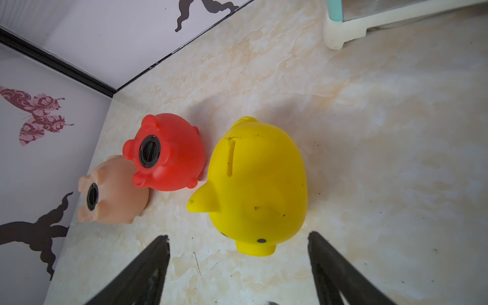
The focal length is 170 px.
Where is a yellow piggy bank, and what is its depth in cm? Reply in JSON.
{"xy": [251, 196], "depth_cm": 13.0}
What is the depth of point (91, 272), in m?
0.403
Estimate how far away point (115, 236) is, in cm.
39.2
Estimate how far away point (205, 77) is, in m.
0.386
